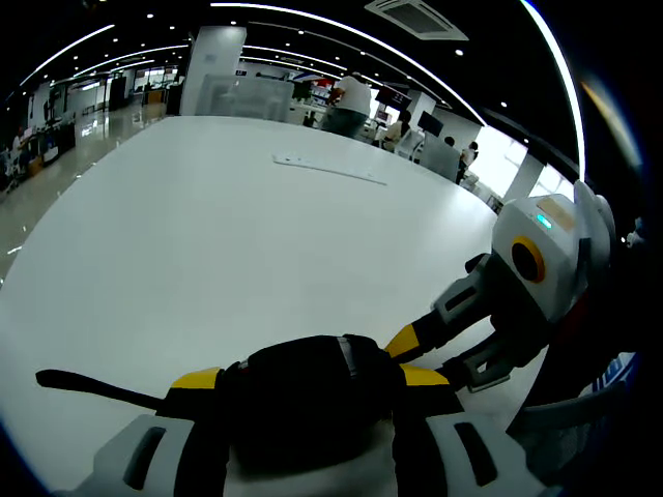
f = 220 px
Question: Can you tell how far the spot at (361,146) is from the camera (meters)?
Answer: Roughly 0.956 meters.

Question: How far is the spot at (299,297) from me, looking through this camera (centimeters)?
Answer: I'd say 20.2 centimeters.

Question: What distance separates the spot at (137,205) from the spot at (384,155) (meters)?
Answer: They're about 1.065 meters apart.

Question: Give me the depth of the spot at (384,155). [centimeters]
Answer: Roughly 97.8 centimeters from the viewpoint.

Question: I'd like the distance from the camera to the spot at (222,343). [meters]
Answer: It's about 0.146 meters away.

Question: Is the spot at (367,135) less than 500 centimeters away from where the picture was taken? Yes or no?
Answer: Yes

